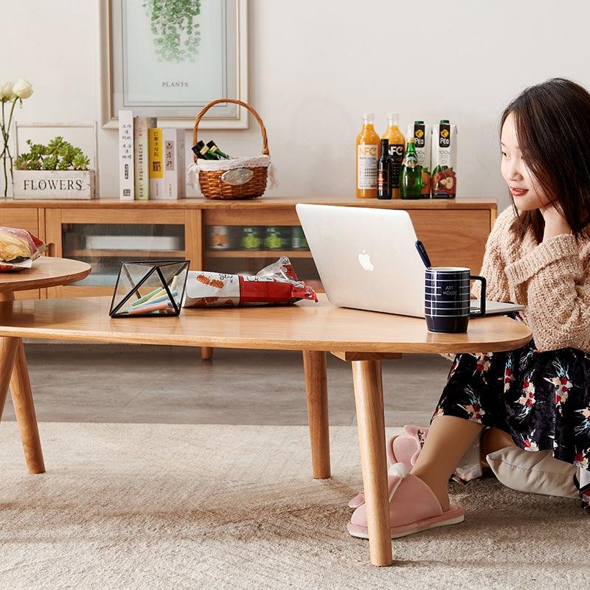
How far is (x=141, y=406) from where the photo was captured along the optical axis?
273 cm

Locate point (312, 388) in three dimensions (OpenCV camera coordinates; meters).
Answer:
(0.04, 0.20, 1.96)

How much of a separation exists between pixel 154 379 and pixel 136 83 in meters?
1.23

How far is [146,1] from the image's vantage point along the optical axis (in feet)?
11.6

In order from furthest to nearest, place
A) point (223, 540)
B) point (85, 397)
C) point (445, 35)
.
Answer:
point (445, 35) → point (85, 397) → point (223, 540)

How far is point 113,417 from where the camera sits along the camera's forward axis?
2598 millimetres

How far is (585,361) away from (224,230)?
1762 mm

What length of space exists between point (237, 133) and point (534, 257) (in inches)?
81.0

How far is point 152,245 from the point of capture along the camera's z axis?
10.7 ft

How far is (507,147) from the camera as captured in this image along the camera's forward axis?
1759mm

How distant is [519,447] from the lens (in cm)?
184

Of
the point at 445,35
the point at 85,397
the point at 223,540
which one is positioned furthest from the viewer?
the point at 445,35

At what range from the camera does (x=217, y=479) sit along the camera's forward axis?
2020 mm

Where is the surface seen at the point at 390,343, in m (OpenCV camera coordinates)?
(0.14, 0.07, 1.37)

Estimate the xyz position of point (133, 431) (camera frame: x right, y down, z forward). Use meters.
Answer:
(-0.43, 0.37, 2.41)

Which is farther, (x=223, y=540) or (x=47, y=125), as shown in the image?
(x=47, y=125)

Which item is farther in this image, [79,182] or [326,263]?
[79,182]

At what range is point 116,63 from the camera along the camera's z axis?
11.7 ft

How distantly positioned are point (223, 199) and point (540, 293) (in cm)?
176

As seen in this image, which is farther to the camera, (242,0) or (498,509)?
(242,0)

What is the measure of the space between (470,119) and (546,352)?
75.6 inches

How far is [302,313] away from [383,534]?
0.42 m

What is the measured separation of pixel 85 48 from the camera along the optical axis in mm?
3602
